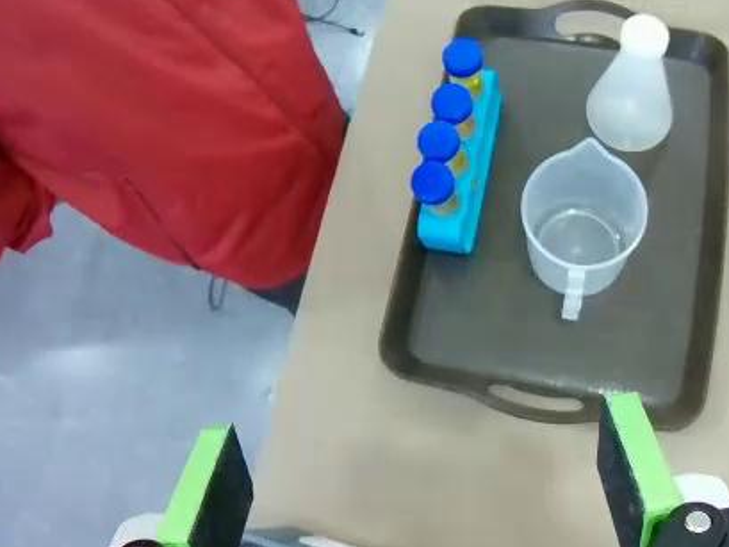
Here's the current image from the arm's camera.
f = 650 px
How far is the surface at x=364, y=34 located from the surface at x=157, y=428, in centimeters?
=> 123.5 centimeters
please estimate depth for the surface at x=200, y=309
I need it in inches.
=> 66.9 inches
